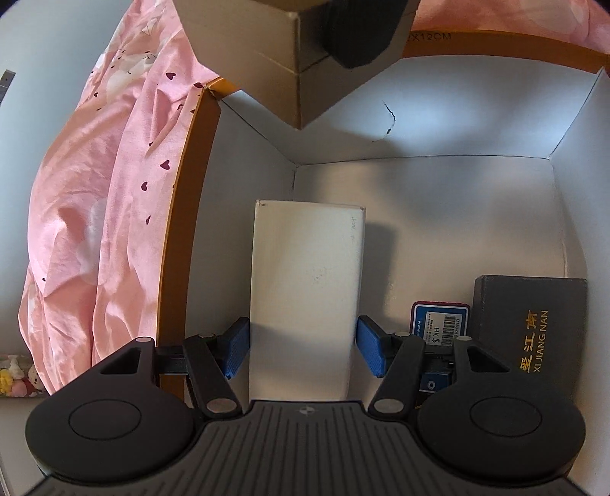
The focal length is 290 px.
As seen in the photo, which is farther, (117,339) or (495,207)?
(117,339)

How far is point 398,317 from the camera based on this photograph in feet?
0.57

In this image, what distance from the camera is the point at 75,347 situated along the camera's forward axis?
32.5 cm

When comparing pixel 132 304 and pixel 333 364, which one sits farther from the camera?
pixel 132 304

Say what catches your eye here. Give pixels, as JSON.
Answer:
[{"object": "tall white cardboard box", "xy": [307, 294]}, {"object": "black gold-lettered box", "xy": [534, 328]}, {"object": "orange-rimmed white storage box", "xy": [193, 214]}]

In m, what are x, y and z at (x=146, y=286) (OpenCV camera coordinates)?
(-0.152, 0.029, 0.237)

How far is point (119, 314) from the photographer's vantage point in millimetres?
271

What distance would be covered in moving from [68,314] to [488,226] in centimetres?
54.2

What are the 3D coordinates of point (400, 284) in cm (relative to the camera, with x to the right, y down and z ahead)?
(6.0, 1.9, 17.5)

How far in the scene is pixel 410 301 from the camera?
0.17 metres

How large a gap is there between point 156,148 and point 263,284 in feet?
0.74

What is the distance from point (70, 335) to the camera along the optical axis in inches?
12.98

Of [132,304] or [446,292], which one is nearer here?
[446,292]

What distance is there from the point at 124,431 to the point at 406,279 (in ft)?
0.55

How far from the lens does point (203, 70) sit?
9.78 inches

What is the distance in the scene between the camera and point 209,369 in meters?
0.08

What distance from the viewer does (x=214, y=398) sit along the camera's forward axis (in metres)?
0.06
